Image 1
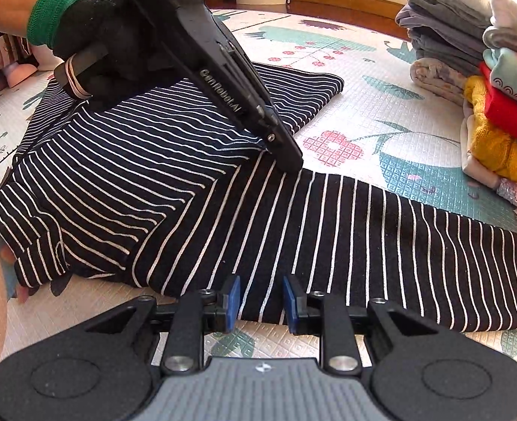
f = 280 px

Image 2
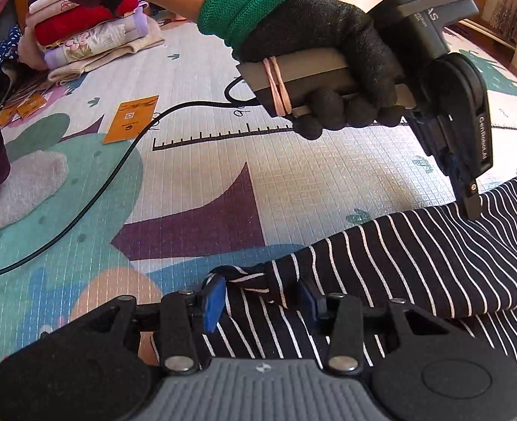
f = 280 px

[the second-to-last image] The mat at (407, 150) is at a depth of 0.269 m.
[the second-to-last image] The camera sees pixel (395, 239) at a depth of 0.185 m.
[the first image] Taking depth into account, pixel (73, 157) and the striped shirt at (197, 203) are 0.175 m apart.
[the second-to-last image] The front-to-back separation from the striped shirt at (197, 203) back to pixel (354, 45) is 0.340 m.
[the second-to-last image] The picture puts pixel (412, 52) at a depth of 0.565 m.
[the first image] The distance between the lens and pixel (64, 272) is 0.174 m.
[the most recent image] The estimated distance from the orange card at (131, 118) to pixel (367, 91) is 0.272 m.
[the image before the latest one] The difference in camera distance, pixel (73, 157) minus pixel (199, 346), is 0.195 m.
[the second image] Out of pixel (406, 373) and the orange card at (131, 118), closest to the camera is pixel (406, 373).
